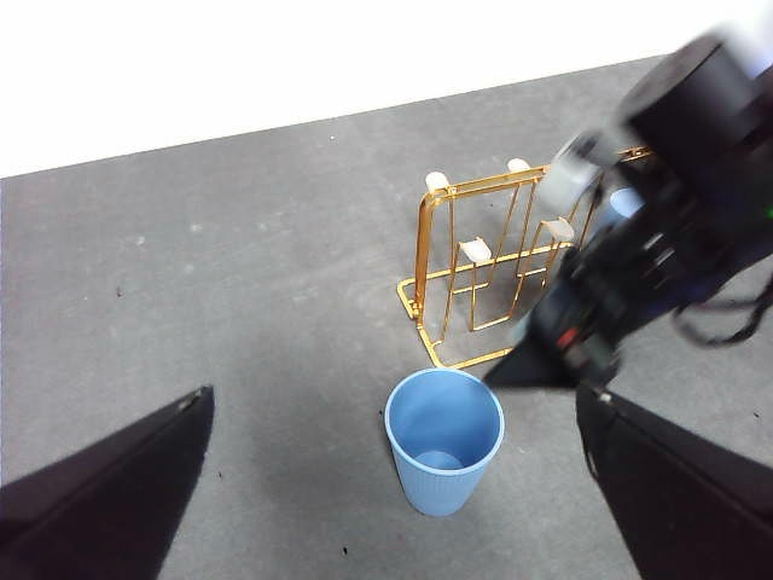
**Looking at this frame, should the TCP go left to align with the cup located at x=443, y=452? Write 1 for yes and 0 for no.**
0

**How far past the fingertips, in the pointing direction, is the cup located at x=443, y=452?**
Approx. 28.0 centimetres.

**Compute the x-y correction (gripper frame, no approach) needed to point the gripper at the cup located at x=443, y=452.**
Right 4.2 centimetres and down 22.5 centimetres.

